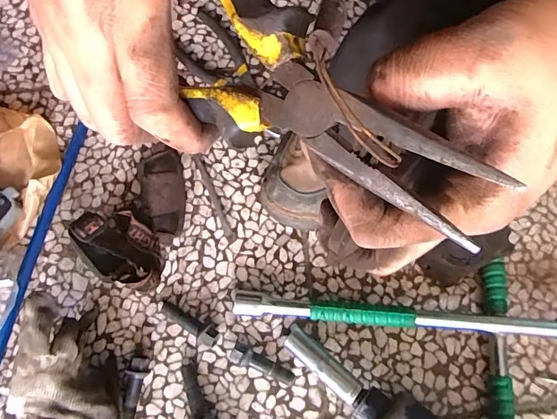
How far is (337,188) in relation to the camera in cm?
15.2

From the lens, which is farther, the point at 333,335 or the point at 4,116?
the point at 4,116

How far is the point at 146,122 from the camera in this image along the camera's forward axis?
0.157 metres

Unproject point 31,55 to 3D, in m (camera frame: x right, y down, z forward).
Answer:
(-0.299, -0.187, 0.503)

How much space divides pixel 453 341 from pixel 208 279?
0.821 feet

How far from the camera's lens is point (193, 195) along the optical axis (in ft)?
1.482

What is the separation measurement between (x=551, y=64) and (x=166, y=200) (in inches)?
14.67

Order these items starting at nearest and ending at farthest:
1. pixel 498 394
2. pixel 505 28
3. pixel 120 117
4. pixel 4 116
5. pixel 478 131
pixel 505 28 < pixel 478 131 < pixel 120 117 < pixel 498 394 < pixel 4 116

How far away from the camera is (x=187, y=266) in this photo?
16.95 inches

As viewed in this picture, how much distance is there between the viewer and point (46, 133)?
18.19 inches

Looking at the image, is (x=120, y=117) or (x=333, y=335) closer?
(x=120, y=117)

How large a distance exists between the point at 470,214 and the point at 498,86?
1.72 inches

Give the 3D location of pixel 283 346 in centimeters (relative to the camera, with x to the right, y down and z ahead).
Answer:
(0.5, 13.3, 40.4)

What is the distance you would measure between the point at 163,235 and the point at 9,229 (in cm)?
16.4

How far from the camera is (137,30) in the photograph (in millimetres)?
141

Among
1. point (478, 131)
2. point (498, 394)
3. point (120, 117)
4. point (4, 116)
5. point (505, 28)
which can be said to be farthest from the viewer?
point (4, 116)

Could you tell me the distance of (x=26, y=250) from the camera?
43.0 cm

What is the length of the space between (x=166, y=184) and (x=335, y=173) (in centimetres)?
32.4

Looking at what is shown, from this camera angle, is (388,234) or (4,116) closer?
(388,234)

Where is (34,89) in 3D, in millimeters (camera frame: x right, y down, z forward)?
(-288, -141, 491)

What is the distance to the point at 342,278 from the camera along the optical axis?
423mm

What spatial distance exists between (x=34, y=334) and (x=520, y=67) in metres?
0.354

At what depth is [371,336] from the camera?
0.407 metres
